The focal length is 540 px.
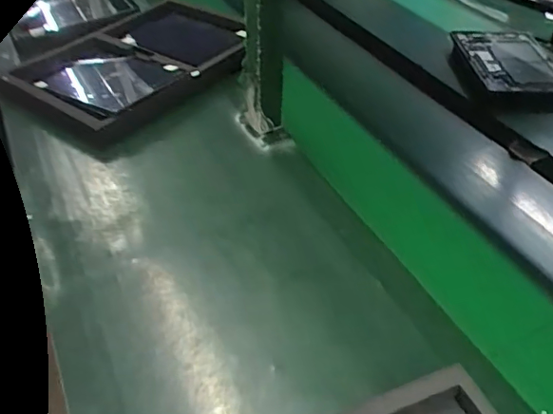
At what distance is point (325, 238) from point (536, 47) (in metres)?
0.66

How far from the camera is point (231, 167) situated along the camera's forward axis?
0.74 meters

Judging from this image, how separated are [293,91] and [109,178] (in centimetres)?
32.4

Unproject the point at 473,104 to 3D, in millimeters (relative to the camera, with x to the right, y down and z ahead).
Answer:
(315, -163, 862)

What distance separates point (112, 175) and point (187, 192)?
0.10 m

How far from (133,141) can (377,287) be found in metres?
0.37

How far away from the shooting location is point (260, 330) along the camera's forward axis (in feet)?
1.92

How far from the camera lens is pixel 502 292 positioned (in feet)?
2.07

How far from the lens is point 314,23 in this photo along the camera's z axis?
1019 millimetres

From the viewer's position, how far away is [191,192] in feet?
2.29

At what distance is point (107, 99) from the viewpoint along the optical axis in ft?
2.53

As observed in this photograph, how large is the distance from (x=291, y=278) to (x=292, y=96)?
0.34 m

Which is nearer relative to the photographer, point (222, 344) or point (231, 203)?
point (222, 344)

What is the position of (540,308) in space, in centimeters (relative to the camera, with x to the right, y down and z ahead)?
(29.3, 11.2, 59.9)

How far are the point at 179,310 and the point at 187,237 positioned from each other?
0.343 feet

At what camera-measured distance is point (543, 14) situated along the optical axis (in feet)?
3.80

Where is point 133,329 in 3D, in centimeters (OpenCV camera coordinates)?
(-14.4, 12.3, 55.3)

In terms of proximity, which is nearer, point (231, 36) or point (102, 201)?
point (102, 201)

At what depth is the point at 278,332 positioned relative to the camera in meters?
0.58

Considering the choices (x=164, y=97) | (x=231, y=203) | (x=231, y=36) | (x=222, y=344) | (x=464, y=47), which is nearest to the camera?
(x=222, y=344)

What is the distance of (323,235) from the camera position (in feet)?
2.23

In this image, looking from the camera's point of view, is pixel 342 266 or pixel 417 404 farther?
pixel 342 266

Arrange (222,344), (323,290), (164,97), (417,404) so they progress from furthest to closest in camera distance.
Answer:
(164,97)
(323,290)
(222,344)
(417,404)
